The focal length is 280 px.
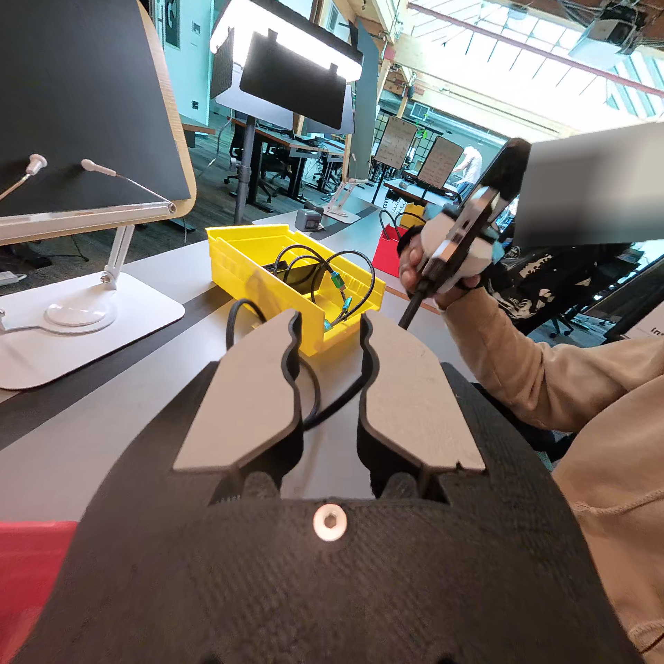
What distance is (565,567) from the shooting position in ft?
0.158

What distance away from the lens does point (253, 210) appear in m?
3.173

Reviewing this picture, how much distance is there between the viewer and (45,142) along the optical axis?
0.256 metres

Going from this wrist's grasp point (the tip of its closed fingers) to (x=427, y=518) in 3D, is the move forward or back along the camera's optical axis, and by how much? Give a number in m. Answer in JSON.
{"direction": "back", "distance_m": 0.094}

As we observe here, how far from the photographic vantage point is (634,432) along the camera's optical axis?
315 millimetres

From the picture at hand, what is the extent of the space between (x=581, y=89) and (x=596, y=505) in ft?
22.260

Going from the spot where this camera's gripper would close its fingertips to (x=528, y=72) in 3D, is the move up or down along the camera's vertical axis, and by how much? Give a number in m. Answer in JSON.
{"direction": "up", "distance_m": 4.232}

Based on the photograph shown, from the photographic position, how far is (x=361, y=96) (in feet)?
3.325

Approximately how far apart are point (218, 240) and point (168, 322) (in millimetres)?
164

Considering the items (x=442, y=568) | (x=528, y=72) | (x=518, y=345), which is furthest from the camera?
(x=528, y=72)

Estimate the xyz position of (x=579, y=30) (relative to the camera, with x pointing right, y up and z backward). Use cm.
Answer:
(304.3, 370.7, -343.1)

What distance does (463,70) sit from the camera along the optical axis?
4.889 m

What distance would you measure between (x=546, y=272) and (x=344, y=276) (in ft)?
2.778

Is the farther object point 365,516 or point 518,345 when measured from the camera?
point 518,345

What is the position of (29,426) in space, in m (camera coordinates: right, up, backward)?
(-0.289, -0.091, -0.266)

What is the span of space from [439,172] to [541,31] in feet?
13.065

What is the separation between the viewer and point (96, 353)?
13.58 inches

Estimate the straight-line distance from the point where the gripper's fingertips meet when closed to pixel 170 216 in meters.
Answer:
0.358

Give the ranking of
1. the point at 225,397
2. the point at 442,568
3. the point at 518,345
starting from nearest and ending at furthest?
the point at 442,568, the point at 225,397, the point at 518,345

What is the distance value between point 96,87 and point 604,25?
5098 millimetres

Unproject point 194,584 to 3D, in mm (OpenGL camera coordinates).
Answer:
(-21, -38, -43)

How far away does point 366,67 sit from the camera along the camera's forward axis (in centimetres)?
100.1

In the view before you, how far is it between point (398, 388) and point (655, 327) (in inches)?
32.95

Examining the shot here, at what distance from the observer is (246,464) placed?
0.063m

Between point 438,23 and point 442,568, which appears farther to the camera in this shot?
point 438,23

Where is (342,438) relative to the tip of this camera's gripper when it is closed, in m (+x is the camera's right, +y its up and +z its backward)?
(0.014, -0.149, -0.223)

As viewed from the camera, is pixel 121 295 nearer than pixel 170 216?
No
